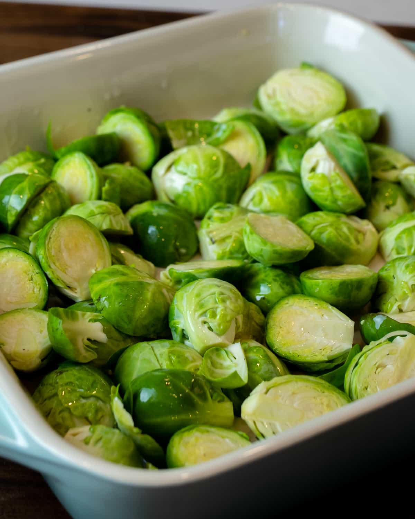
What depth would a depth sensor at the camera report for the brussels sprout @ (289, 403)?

about 30.5 cm

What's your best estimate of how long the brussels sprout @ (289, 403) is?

about 3.6 cm

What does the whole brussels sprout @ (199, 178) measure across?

about 3.3 cm

